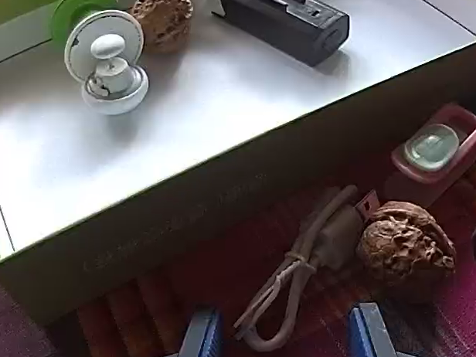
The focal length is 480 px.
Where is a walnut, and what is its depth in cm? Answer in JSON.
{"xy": [406, 249], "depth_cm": 12.2}
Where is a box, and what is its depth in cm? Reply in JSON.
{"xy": [80, 199], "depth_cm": 15.2}
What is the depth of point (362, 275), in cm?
14.3
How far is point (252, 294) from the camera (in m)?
0.14
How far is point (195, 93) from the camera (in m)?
0.19
